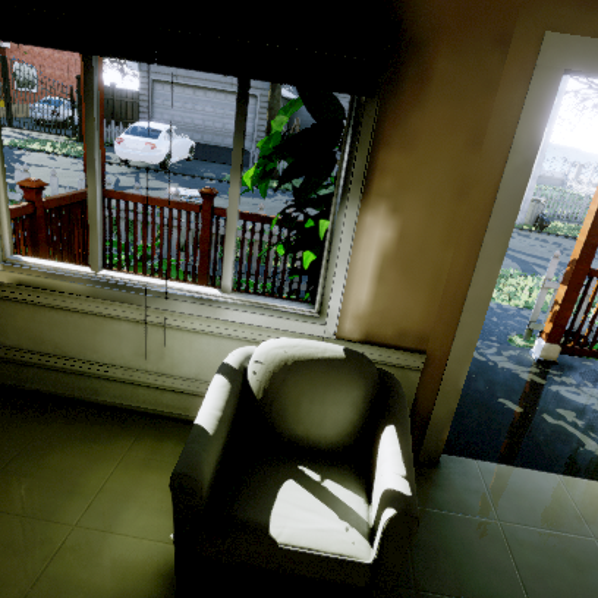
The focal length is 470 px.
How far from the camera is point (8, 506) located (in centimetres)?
206

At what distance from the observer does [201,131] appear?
22.7 meters

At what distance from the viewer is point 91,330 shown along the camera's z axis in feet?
8.80

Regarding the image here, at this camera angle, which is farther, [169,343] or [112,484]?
[169,343]

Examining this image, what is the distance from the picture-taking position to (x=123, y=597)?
1.74 metres

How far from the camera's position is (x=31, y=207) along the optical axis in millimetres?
3444

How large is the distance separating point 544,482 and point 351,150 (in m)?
2.22

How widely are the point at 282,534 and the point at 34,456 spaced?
154cm

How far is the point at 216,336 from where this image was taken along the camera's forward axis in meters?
2.61

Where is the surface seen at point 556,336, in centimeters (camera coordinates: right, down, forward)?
(238, 36, 431)

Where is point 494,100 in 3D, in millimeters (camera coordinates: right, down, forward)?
(861, -867, 2103)

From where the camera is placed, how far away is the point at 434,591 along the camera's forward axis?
1.94m

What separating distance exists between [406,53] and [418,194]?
1.97 feet

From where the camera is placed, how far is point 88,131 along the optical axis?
2.37m

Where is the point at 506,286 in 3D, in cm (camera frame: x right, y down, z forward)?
(390, -21, 881)

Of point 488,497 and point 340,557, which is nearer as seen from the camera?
point 340,557

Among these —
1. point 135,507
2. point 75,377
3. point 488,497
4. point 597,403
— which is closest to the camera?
point 135,507

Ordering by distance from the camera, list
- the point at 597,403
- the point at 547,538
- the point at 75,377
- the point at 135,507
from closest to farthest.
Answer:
the point at 135,507 → the point at 547,538 → the point at 75,377 → the point at 597,403

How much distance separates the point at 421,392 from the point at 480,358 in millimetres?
1933

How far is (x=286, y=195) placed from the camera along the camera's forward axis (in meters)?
16.1

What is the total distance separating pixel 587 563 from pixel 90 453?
255 cm

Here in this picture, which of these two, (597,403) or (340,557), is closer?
(340,557)

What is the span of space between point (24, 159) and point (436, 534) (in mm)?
17180
